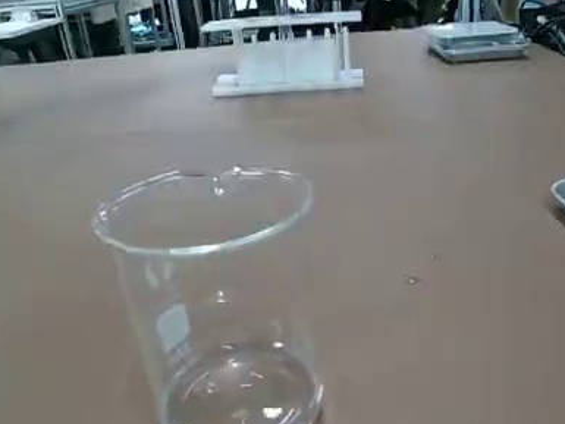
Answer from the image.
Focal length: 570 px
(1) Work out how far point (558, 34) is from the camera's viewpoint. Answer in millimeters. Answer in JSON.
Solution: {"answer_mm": 963}
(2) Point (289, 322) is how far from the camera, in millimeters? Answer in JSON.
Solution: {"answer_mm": 278}
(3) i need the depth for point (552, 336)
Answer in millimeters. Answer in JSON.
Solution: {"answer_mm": 264}
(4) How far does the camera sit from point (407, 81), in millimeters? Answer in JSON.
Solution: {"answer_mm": 845}
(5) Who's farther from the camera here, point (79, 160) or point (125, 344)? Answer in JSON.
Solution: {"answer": "point (79, 160)"}
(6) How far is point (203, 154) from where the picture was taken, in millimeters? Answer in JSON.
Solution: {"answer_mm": 601}
